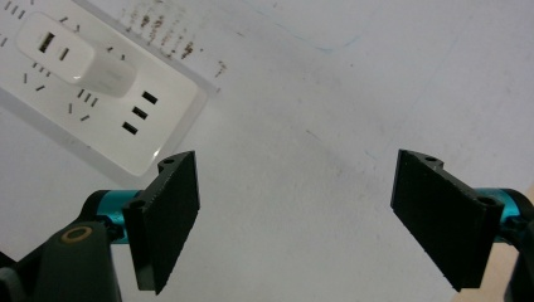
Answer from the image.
Seen through the back of a slide of this image, which side holds the power strip, left or right? right
Would cropping away the left half of this picture keep the power strip in view? no
